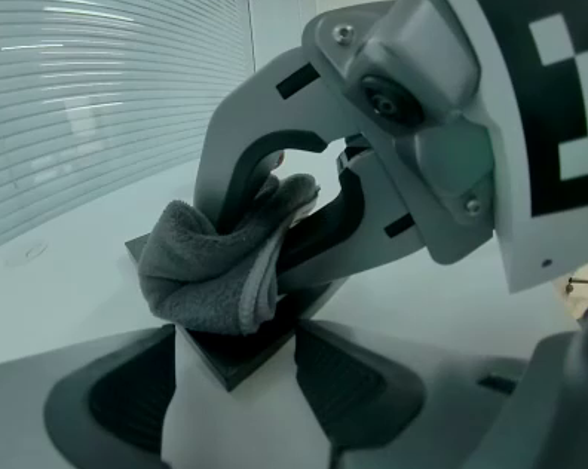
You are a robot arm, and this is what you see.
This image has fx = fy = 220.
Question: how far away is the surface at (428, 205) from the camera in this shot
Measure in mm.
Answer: 106

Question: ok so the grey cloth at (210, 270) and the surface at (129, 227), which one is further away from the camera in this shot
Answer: surface at (129, 227)

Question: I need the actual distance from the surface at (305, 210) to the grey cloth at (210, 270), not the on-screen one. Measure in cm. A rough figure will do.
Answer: 7

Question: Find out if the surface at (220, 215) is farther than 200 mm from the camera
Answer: no

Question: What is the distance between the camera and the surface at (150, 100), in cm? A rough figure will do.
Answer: 35

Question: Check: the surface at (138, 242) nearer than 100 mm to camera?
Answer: no

